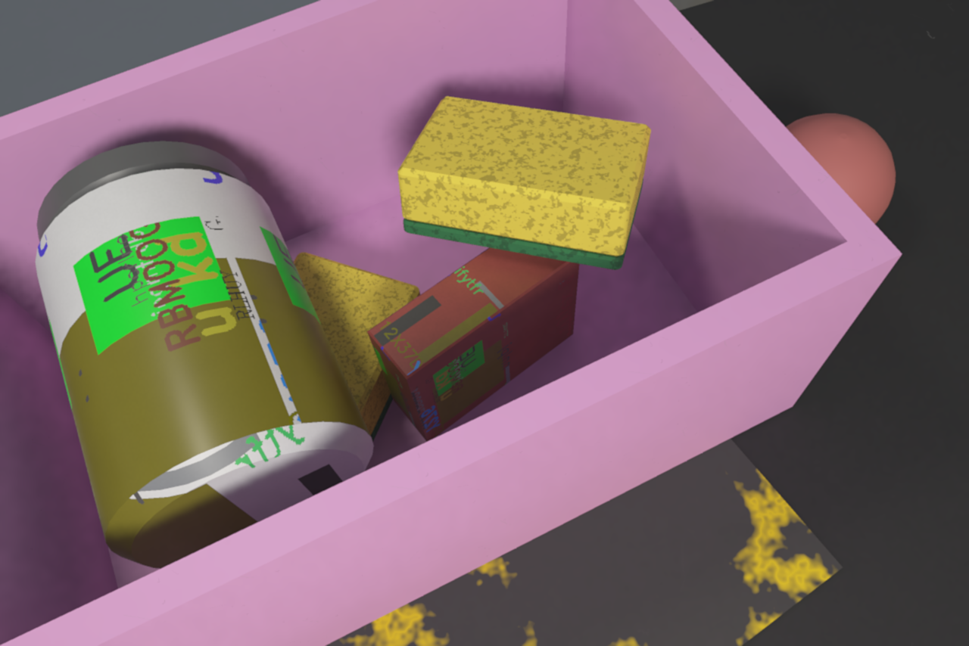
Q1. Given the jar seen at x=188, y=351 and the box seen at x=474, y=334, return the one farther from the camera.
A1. My answer is the box.

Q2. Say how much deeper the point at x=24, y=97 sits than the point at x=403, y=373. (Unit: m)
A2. The point at x=24, y=97 is farther by 1.275m.

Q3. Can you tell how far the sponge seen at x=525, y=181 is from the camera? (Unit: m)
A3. Maybe 0.288m.

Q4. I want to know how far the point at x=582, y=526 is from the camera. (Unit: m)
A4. It's about 0.331m away.

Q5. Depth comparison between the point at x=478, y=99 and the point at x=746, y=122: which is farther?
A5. The point at x=478, y=99 is the farther one.

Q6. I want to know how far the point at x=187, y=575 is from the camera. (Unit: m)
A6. Close to 0.211m.

